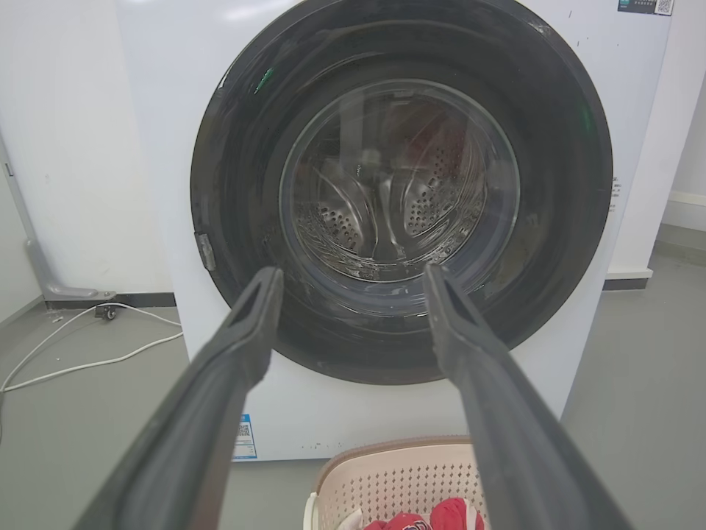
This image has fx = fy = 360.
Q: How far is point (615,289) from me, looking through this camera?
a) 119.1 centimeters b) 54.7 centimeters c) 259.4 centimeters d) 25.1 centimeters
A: a
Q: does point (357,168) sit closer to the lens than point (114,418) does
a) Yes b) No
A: a
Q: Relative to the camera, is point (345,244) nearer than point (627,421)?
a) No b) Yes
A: b
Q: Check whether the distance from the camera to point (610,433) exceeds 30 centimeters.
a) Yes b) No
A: a
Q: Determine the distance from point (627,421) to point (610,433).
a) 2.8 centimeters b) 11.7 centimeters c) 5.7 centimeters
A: c
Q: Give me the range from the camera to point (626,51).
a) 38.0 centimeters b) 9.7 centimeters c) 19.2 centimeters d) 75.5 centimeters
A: a
